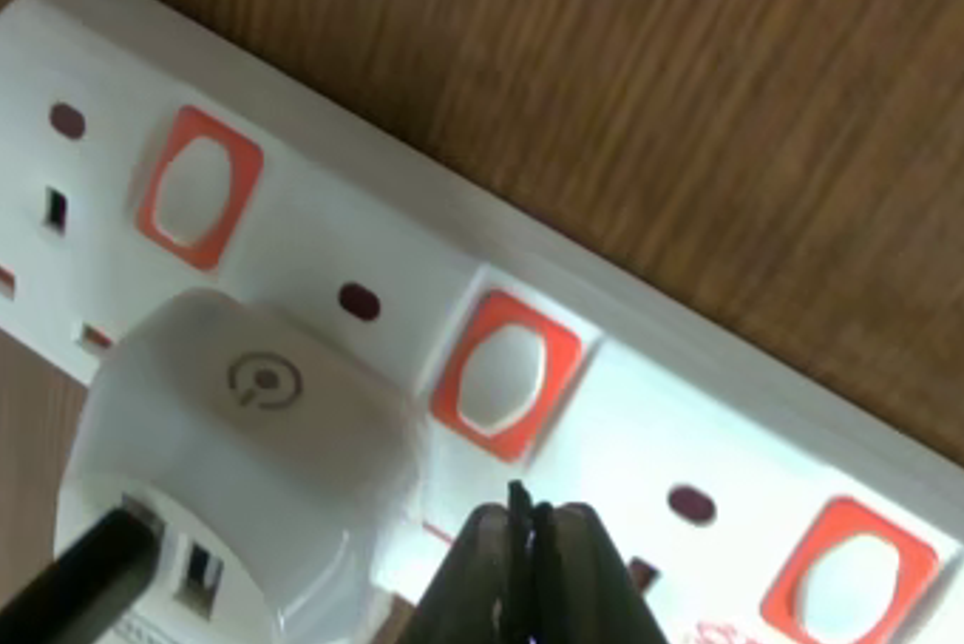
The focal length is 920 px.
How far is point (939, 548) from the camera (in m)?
0.12
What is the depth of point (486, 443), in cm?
13.3
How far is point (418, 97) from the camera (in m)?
0.15
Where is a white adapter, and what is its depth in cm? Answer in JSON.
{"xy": [242, 435], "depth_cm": 11.1}
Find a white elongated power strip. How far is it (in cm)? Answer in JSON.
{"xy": [871, 600], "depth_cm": 12.2}
